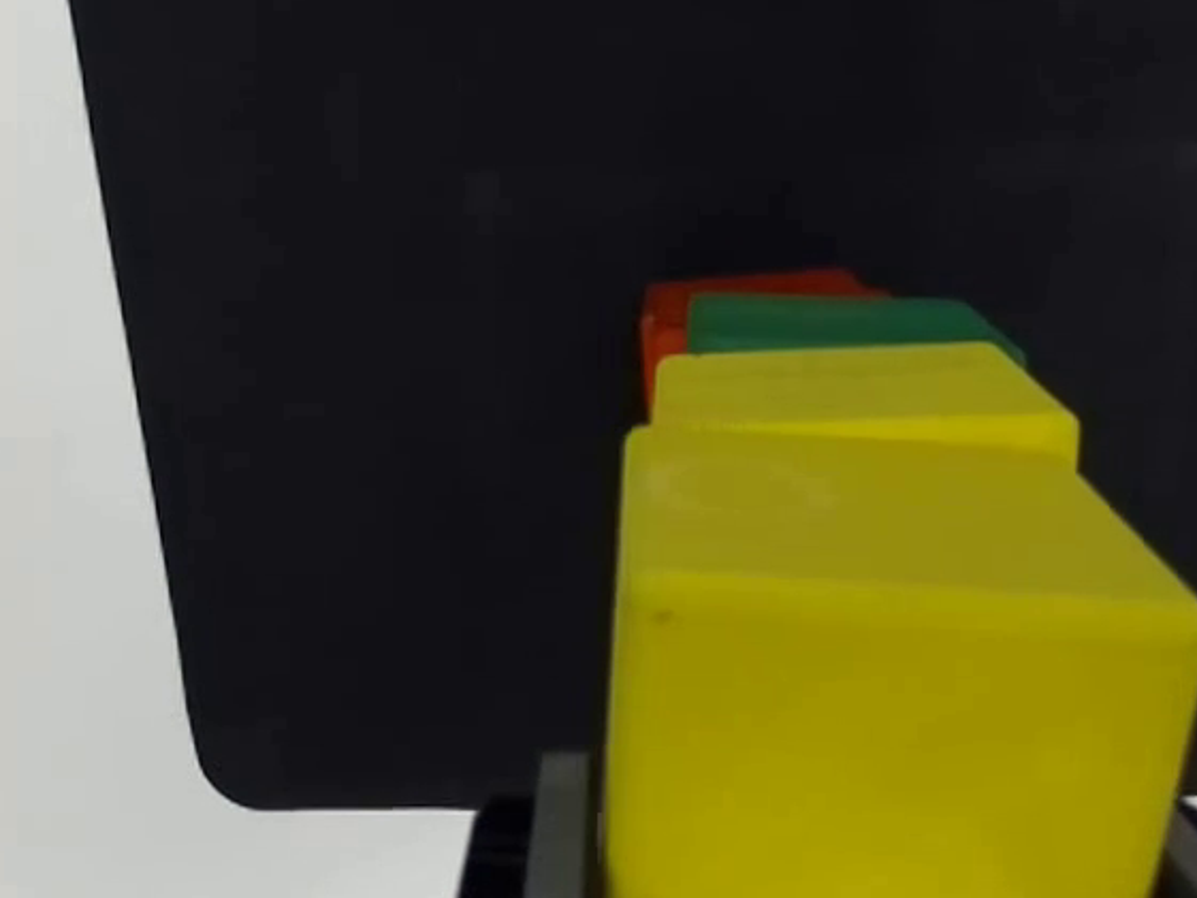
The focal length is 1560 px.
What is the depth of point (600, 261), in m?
0.387
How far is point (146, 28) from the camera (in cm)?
37.3
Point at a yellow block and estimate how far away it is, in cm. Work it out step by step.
Location: (910, 640)
Edges: (609, 731), (1179, 771)
Span in pixels = √((1179 − 609)² + (771 − 731)²) = 571 px
Physical span ≈ 5.1 cm
Depth = focal length × physical span / span in pixels = 1560 × 5.1 / 571 = 13.9 cm
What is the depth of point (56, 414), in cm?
41.8
